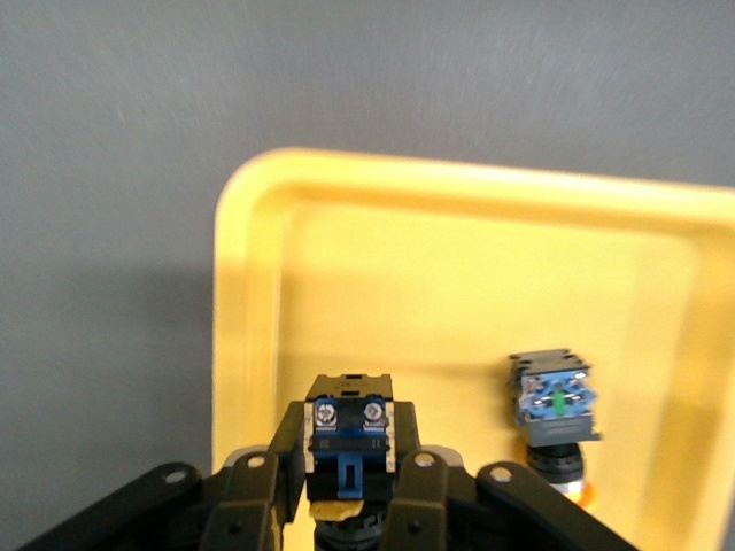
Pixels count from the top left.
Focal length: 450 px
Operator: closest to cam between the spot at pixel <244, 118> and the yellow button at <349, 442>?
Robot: the yellow button at <349, 442>
